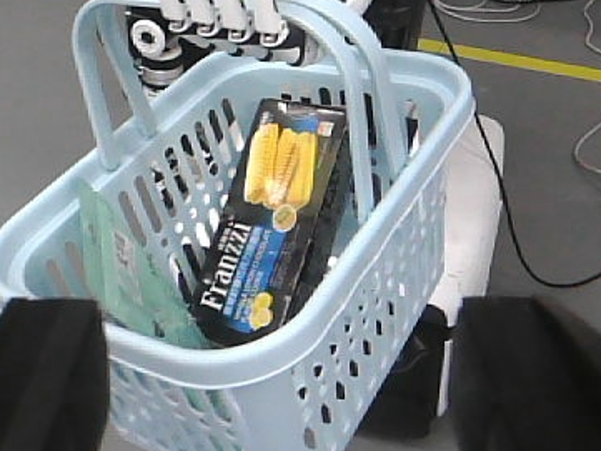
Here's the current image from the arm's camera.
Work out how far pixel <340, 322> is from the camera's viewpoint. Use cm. I'd estimate 47.1 centimeters.
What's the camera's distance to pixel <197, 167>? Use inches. That's 25.5 inches.
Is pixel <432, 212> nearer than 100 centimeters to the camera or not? yep
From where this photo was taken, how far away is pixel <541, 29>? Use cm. About 219.2 centimeters.
